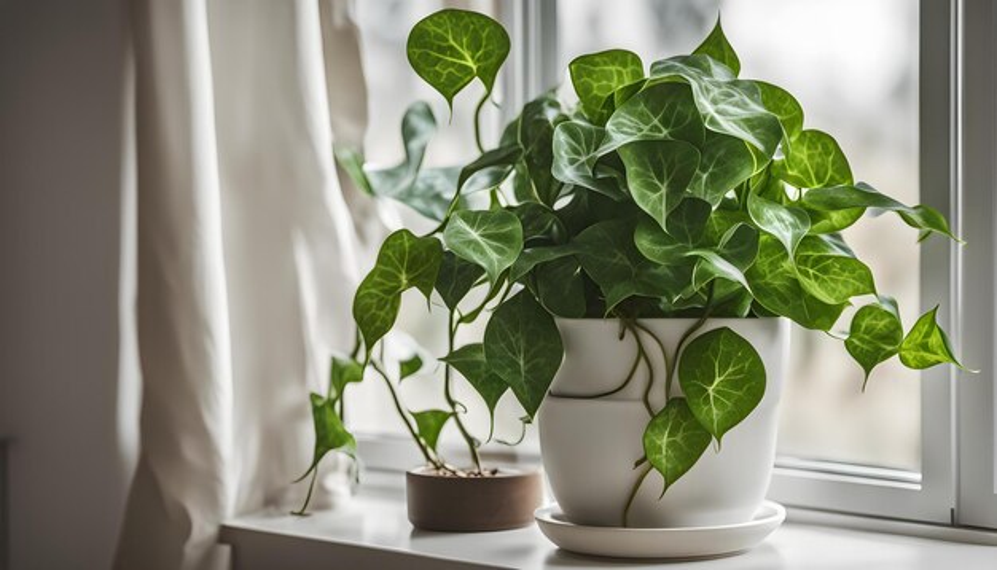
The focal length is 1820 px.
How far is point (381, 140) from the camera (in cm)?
161.8
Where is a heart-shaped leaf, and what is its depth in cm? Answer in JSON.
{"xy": [875, 201], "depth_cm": 116.9}
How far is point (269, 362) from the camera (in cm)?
148.3
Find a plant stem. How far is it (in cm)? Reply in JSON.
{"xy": [451, 397], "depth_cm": 143.3}
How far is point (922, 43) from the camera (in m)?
1.282
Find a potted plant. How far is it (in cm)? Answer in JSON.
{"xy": [628, 273], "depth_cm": 118.8}
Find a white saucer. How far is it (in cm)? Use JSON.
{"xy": [658, 537], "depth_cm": 120.4}
